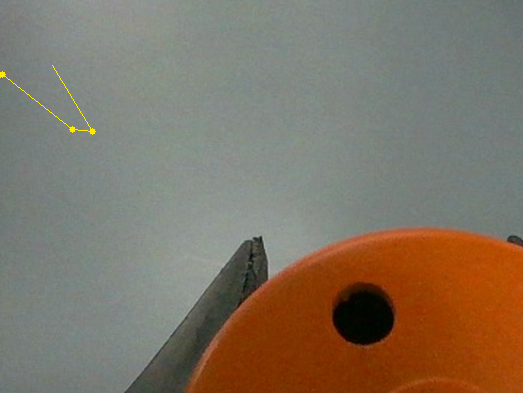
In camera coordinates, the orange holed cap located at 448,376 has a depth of 6 centimeters.
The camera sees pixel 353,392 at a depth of 7 centimeters.
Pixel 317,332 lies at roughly 7 centimeters from the camera.
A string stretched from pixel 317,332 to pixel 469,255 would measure 2 centimeters.
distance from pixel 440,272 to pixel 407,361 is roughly 1 centimeter
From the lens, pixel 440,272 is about 7 centimeters away.
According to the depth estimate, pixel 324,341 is 7 centimeters from the camera.
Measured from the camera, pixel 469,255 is 7 centimeters away.
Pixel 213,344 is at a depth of 7 centimeters.
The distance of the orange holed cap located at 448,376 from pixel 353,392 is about 1 centimeter.
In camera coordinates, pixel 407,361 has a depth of 7 centimeters.
